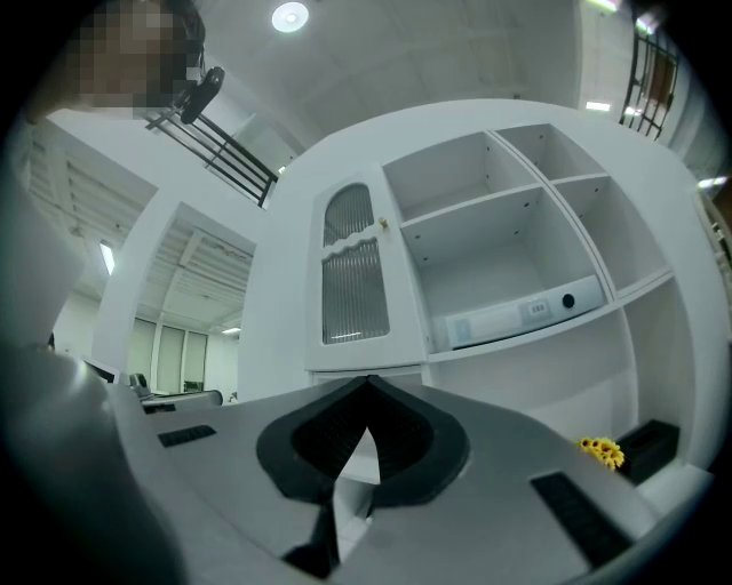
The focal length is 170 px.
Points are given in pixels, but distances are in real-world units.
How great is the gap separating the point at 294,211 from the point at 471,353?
1.461 meters

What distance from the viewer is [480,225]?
0.414m

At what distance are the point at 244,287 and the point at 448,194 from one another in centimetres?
301.5

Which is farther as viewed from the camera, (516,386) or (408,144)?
(408,144)

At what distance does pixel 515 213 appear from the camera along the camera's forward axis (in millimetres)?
362

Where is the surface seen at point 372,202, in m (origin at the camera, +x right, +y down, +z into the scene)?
(0.017, -0.257, 0.467)

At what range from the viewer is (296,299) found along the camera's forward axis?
89.0 cm

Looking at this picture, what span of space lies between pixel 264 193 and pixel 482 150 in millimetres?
2255

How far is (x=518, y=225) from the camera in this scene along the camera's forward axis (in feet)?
1.332

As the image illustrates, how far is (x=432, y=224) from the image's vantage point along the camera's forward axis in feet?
1.346

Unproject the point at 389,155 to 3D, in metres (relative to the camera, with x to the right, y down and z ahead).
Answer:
(0.152, -0.896, 0.965)

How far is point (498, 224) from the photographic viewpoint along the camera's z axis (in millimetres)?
408

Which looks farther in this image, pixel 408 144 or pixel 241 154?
pixel 241 154

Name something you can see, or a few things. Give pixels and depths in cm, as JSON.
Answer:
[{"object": "door", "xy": [352, 275], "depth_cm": 43.0}, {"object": "small knob", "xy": [383, 225], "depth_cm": 41.6}]

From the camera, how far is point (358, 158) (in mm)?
1125

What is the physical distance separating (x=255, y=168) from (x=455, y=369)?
2.875m

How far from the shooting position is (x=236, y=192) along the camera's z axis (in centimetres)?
129.0

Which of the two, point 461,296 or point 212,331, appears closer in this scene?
point 461,296
